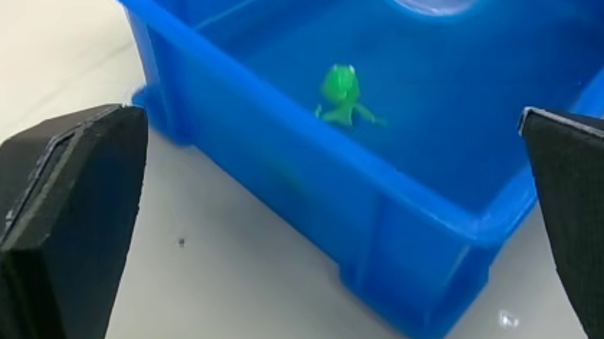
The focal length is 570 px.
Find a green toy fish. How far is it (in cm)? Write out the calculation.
Pixel: (341, 82)
Edges: (349, 65), (349, 125)
Size in the image = 125 - 65 = 60 px
Actual size: about 2.8 cm
Depth = focal length * actual size / size in the image = 570 * 2.8 / 60 = 26.6 cm
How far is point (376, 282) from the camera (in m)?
0.21
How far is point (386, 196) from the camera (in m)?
0.17
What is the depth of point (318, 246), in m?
0.23
